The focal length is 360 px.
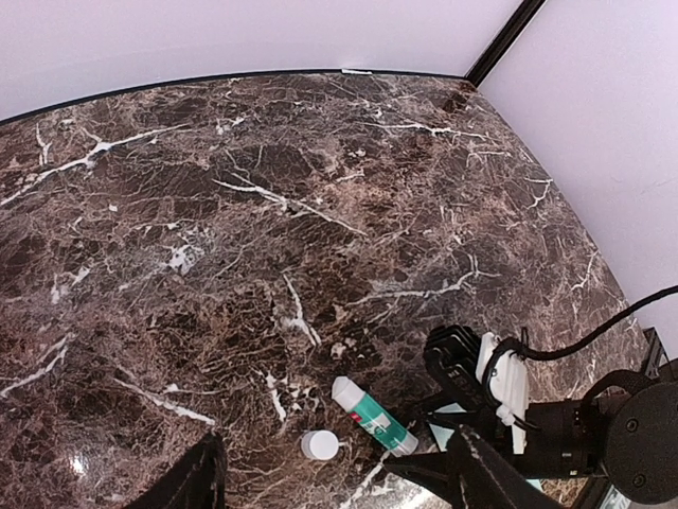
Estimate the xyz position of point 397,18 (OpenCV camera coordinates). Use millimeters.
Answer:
(115, -402, 520)

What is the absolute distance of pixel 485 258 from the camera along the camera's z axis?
44.3cm

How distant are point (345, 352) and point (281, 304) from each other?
0.071 metres

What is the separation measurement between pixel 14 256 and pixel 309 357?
284 mm

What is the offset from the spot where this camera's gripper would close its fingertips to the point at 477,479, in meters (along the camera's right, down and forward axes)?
(0.030, -0.005, -0.027)

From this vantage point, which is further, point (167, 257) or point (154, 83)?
point (154, 83)

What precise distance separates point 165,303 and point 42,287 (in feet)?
0.373

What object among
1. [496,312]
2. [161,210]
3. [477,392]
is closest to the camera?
[477,392]

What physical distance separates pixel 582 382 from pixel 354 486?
0.367m

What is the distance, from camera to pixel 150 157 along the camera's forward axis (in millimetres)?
338

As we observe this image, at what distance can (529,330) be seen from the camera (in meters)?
0.411

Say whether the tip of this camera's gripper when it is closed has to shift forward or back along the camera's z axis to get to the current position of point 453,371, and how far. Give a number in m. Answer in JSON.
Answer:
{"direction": "forward", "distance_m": 0.093}

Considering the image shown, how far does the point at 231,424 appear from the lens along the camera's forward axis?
251 millimetres

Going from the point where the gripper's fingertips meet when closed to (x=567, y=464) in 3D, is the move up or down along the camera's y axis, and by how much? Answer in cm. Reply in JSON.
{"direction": "down", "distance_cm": 7.9}

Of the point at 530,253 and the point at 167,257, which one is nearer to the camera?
the point at 167,257

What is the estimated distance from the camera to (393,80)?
1.930ft

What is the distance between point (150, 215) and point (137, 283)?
0.069m

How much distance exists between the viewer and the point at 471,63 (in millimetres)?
733

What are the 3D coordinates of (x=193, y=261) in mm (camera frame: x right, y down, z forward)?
(-120, 5, 304)

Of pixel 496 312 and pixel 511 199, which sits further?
pixel 511 199

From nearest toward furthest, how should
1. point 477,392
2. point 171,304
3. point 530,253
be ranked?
point 477,392 < point 171,304 < point 530,253

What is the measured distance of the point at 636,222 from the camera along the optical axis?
1.857 ft

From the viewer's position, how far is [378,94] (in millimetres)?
540

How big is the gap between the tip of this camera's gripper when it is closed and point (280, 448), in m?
0.192

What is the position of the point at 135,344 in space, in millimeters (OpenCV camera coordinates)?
(-153, 69, 252)

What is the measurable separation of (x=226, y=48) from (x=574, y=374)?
65.5cm

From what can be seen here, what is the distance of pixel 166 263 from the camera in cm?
29.4
